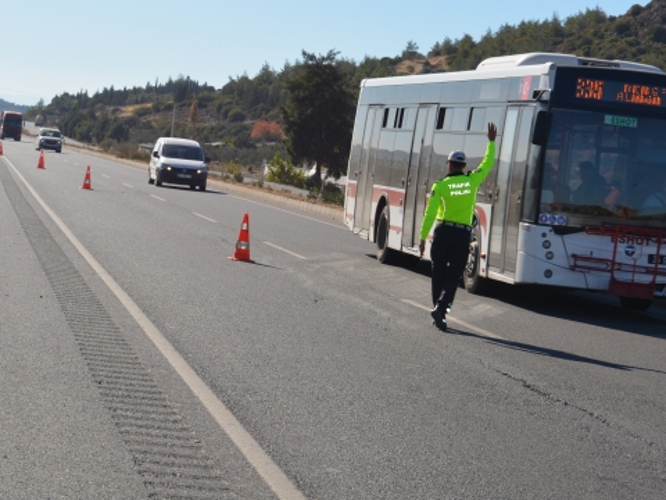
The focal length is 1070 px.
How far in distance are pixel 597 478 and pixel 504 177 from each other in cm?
808

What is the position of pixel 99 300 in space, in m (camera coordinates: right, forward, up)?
(-2.45, 11.12, -0.53)

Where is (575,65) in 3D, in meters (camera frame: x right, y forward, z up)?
(2.97, 13.22, 2.26)

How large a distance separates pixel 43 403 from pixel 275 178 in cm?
4750

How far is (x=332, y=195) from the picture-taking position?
3927cm

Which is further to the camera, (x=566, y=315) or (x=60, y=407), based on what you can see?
(x=566, y=315)

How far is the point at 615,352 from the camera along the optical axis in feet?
35.2

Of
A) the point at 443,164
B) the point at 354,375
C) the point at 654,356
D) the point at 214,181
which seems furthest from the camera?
the point at 214,181

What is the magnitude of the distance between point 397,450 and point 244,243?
10142 mm

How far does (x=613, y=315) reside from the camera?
14.2 metres

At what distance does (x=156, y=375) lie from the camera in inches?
305

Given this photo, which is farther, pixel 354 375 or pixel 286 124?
pixel 286 124

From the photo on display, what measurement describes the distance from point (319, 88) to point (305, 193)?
39.2 feet

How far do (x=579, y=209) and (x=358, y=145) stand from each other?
7.57 meters

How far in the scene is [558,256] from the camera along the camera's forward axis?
13.0 m

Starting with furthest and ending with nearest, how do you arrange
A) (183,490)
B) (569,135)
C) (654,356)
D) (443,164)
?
1. (443,164)
2. (569,135)
3. (654,356)
4. (183,490)

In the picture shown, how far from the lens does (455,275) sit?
36.4ft

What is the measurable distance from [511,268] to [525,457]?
714 cm

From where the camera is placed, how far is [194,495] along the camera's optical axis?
511 centimetres

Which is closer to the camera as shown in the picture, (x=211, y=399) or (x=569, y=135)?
(x=211, y=399)

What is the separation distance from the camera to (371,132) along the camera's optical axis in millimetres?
19263

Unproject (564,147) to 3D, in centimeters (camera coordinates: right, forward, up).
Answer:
(279, 1303, 123)

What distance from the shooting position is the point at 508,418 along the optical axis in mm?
7301
